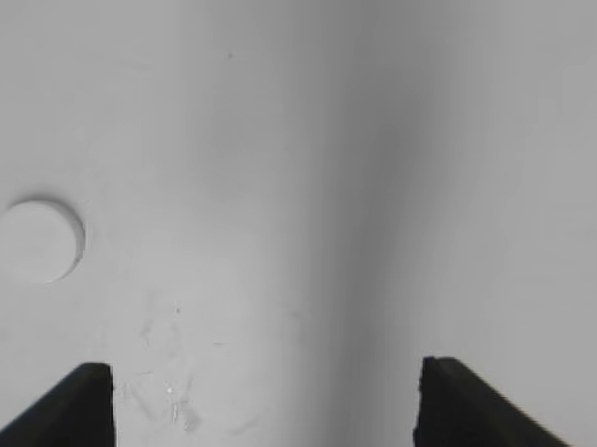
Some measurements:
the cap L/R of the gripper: left
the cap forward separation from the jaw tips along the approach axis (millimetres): 181
